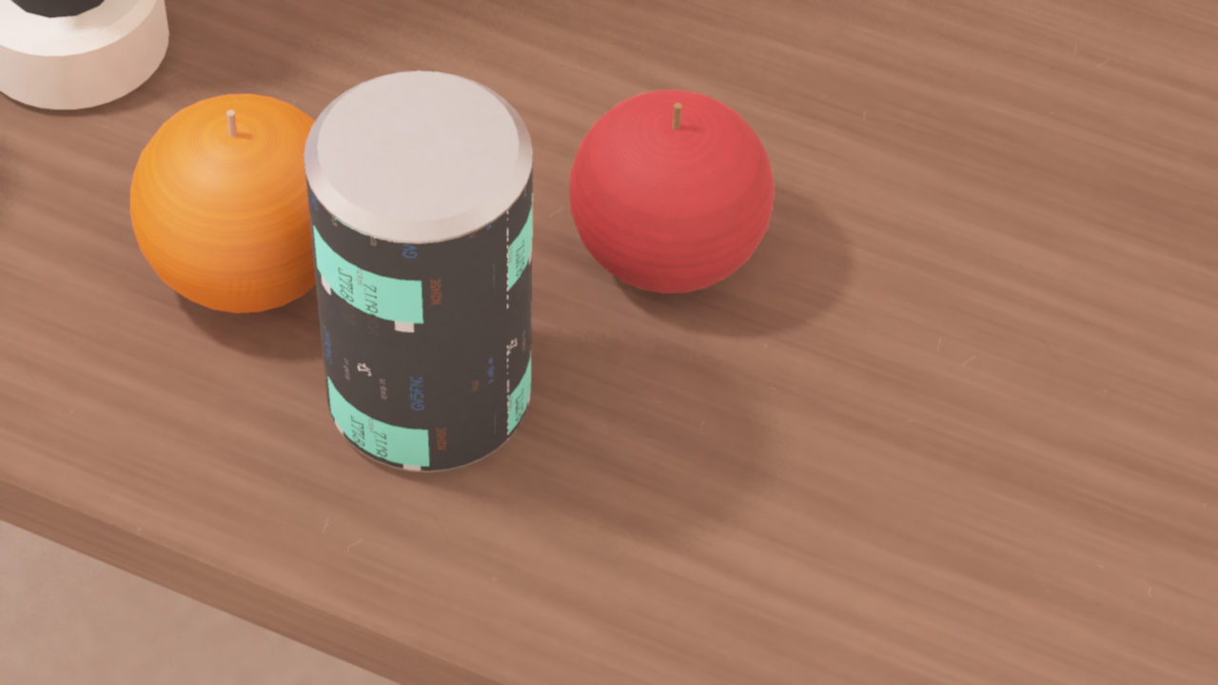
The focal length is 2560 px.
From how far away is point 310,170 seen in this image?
73.4 centimetres

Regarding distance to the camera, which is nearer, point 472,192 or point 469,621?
point 472,192

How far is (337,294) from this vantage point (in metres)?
0.757

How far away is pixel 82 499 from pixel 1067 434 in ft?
1.038

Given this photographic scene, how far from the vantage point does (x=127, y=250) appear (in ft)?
2.849

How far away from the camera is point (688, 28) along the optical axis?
94.1cm

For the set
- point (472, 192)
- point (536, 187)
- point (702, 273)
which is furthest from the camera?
point (536, 187)

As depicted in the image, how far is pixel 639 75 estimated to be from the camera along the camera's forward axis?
0.925 meters

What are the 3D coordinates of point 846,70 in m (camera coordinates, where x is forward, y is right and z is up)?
(0.930, 0.086, 0.099)

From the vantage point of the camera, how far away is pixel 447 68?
3.033 feet

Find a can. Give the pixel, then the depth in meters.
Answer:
(422, 267), 0.731 meters

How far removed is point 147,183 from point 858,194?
247 millimetres

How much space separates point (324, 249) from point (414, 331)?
0.117 ft

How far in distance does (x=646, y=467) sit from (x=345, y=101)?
0.159 meters

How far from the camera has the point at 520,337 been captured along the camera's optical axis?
786 millimetres

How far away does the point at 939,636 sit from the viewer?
30.89 inches

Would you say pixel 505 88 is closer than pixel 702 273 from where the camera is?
No

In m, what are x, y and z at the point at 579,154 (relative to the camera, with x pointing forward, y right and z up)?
(0.841, -0.010, 0.062)
